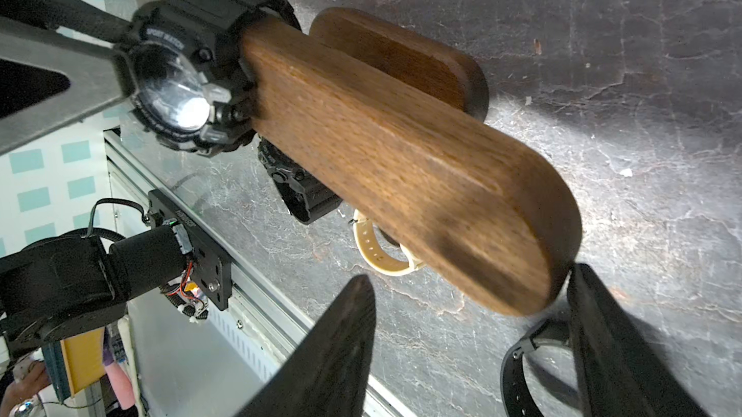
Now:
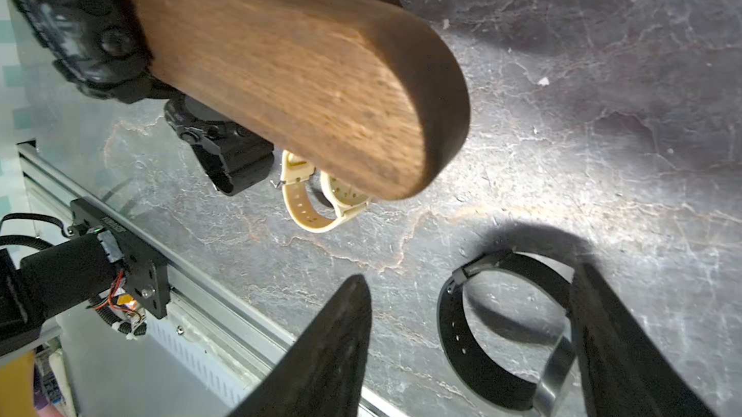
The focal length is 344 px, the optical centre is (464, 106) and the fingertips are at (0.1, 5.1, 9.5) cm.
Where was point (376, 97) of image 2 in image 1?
[506, 239]
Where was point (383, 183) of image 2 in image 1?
[495, 300]
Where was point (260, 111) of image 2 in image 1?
[375, 204]
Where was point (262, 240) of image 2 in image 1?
[325, 261]
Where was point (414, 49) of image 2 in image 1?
[545, 203]
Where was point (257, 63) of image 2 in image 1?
[383, 172]
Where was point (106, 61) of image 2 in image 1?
[230, 126]
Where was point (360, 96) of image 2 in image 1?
[489, 232]
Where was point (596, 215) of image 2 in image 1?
[671, 308]
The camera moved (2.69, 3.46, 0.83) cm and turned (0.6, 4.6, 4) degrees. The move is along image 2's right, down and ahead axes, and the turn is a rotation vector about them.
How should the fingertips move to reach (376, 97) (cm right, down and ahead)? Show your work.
In image 1: (506, 239)
Lens distortion: small
Without the rotation = (506, 239) rotated by (-0.6, -4.6, -4) degrees = (488, 240)
Parallax in y = 240 − 97 = 143 px
Pixels from centre = 240 − 106 = 134 px
Depth = (focal length × move down − pixels from centre × move ahead) ÷ parallax = (344 × 3.46 − 134 × 0.83) ÷ 143 = (1190.24 − 111.22) ÷ 143 = 1079.02 ÷ 143 = 7.5 cm
Right of the camera = (x − centre x) × depth ÷ focal length = (376 − 464) × 7.5 ÷ 344 = -1.9 cm
Down from the camera = (y − centre y) × depth ÷ focal length = (97 − 106) × 7.5 ÷ 344 = -0.2 cm
From the fingertips = (right, down, depth) − fingertips = (-1.9, -0.2, 7.5) − (0.1, 5.1, 9.5) = (-2.0, -5.3, -2.0) cm
Between the fingers? no
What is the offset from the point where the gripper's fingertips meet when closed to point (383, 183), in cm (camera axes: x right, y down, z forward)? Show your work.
In image 1: (495, 300)
Lens distortion: small
Without the rotation = (495, 300) rotated by (-0.6, -4.6, -4) degrees = (481, 302)
Parallax in y = 302 − 183 = 119 px
Pixels from centre = 302 − 106 = 196 px
Depth = (focal length × move down − pixels from centre × move ahead) ÷ parallax = (344 × 3.46 − 196 × 0.83) ÷ 119 = (1190.24 − 162.68) ÷ 119 = 1027.56 ÷ 119 = 8.6 cm
Right of the camera = (x − centre x) × depth ÷ focal length = (383 − 464) × 8.6 ÷ 344 = -2.0 cm
Down from the camera = (y − centre y) × depth ÷ focal length = (183 − 106) × 8.6 ÷ 344 = 1.9 cm
From the fingertips = (right, down, depth) − fingertips = (-2.0, 1.9, 8.6) − (0.1, 5.1, 9.5) = (-2.1, -3.2, -0.9) cm
Between the fingers? no
